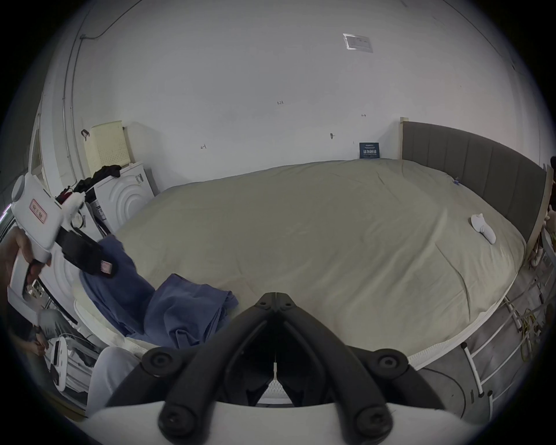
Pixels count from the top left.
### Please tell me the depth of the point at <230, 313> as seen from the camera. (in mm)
260 millimeters.

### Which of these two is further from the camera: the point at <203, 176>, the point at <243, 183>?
The point at <203, 176>.

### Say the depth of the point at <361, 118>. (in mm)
960 millimeters.

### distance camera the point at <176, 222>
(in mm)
616 millimeters.

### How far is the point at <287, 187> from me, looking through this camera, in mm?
717 millimeters.

